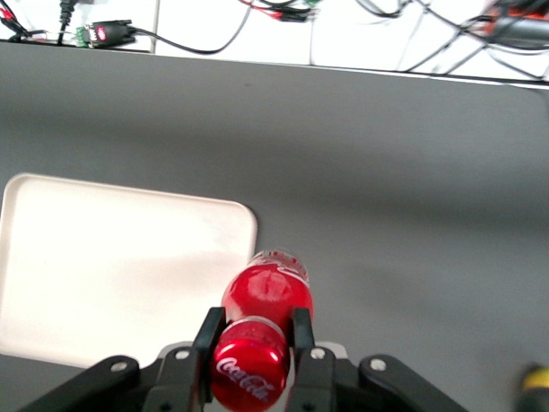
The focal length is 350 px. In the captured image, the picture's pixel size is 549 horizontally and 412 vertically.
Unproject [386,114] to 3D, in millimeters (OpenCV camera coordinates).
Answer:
(155, -127, 480)

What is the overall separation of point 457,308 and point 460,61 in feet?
1.122

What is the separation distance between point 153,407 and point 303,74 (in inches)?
18.69

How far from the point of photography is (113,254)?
1.627 feet

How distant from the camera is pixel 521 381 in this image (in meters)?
0.459

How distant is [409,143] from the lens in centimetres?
47.7

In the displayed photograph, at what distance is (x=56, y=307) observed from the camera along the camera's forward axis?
498mm

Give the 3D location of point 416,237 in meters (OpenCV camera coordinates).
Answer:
(0.195, 0.043, 0.473)

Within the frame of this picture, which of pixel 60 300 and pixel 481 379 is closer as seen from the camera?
pixel 481 379

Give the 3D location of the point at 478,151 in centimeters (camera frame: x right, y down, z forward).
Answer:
(28.0, -7.5, 47.1)

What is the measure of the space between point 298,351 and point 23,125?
57.2 centimetres

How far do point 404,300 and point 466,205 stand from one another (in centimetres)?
15.6

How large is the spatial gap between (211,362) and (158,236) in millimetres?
398

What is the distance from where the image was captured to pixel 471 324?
1.525 ft

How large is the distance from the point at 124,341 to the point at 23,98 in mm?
387

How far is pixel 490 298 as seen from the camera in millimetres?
464

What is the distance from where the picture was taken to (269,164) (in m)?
0.487

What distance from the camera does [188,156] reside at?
1.620 feet

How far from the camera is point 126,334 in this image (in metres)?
0.491
